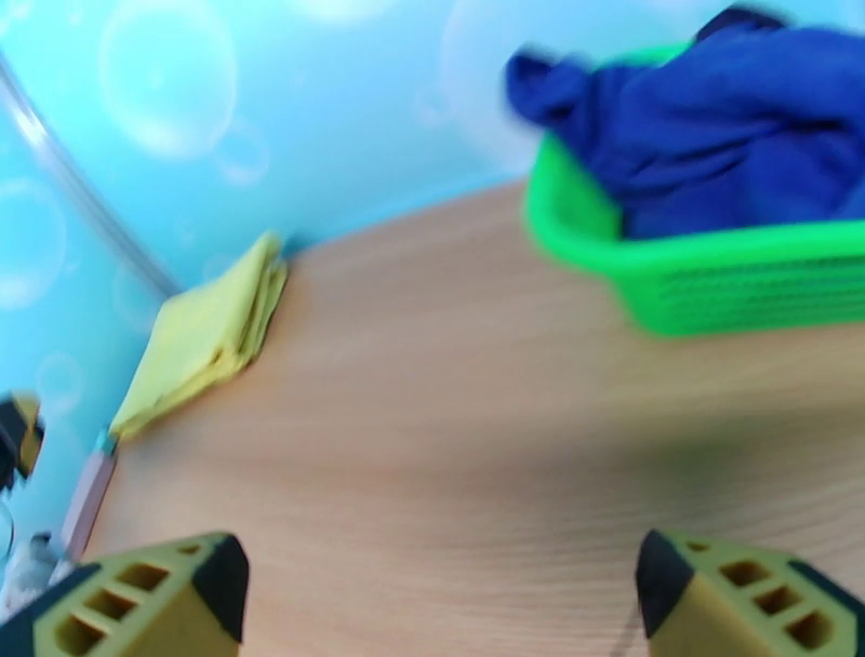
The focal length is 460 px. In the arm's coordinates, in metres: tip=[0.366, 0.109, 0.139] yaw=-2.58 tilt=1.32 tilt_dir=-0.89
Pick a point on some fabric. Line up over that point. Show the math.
Fabric: at (740, 133)
Spot straight below the gripper: (571, 629)
Offset right in the image ≈ 0.170 m
Offset up in the image ≈ 0.187 m
Image right, in the arm's axes = (cos(yaw), sin(yaw)) = (cos(-2.58), sin(-2.58)) = (-0.846, -0.533)
Image up, in the arm's axes = (-sin(yaw), cos(yaw)) = (0.533, -0.846)
Move = offset right · image right + offset up · image up = 0.170 · (-0.846, -0.533) + 0.187 · (0.533, -0.846) = (-0.044, -0.249) m
Target = tip + move = (0.366, 0.109) + (-0.044, -0.249) = (0.322, -0.140) m
Distance to move = √((-0.044)² + (-0.249)²) = 0.253 m
Already lined up (within 0.02 m)? 0.253 ≥ 0.02, so no
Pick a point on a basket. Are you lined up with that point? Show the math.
Basket: at (773, 277)
Spot straight below the gripper: (571, 629)
Offset right in the image ≈ 0.134 m
Offset up in the image ≈ 0.105 m
Image right, in the arm's axes = (cos(yaw), sin(yaw)) = (cos(-2.58), sin(-2.58)) = (-0.846, -0.533)
Image up, in the arm's axes = (-sin(yaw), cos(yaw)) = (0.533, -0.846)
Move = offset right · image right + offset up · image up = 0.134 · (-0.846, -0.533) + 0.105 · (0.533, -0.846) = (-0.057, -0.160) m
Target = tip + move = (0.366, 0.109) + (-0.057, -0.160) = (0.309, -0.051) m
Distance to move = √((-0.057)² + (-0.160)²) = 0.170 m
Lined up (within 0.02 m)? 0.170 ≥ 0.02, so no
